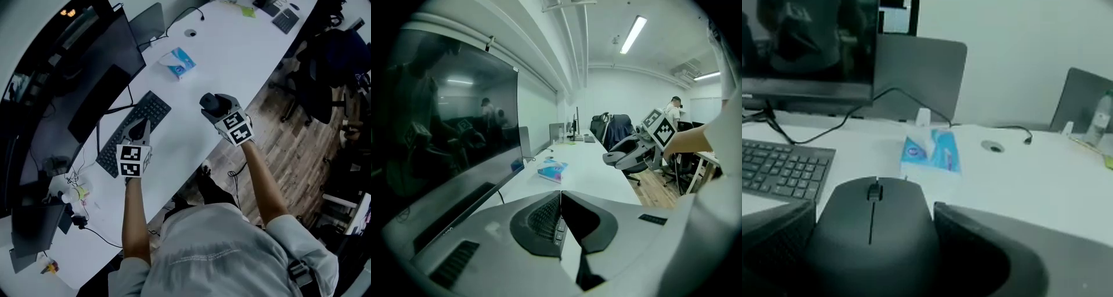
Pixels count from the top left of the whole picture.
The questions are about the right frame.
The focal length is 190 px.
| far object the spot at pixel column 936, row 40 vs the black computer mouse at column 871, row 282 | The spot at pixel column 936, row 40. |
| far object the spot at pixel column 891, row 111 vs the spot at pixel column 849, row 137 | The spot at pixel column 891, row 111. |
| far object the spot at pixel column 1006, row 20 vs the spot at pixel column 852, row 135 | The spot at pixel column 1006, row 20. |
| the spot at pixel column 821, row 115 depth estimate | 0.506 m. |
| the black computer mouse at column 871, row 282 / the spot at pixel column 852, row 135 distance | 0.428 m. |
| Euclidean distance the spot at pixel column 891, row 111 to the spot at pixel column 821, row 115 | 0.216 m. |
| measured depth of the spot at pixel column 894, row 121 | 0.555 m. |
